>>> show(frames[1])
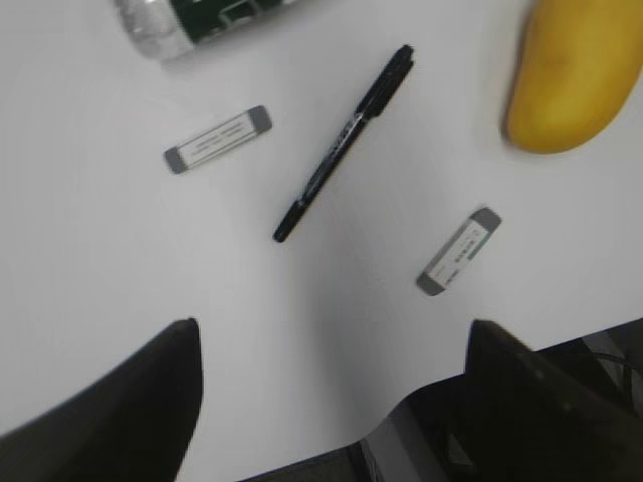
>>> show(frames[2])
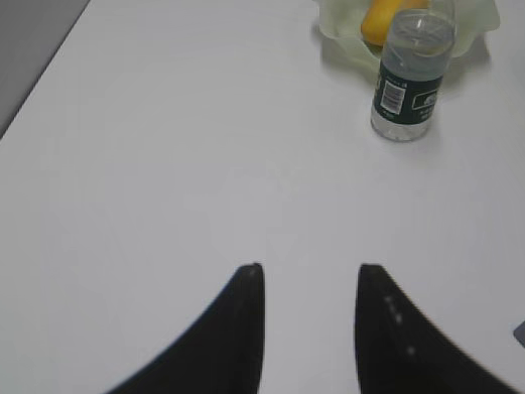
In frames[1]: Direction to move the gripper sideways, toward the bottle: left.
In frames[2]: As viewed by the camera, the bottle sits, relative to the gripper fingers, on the right.
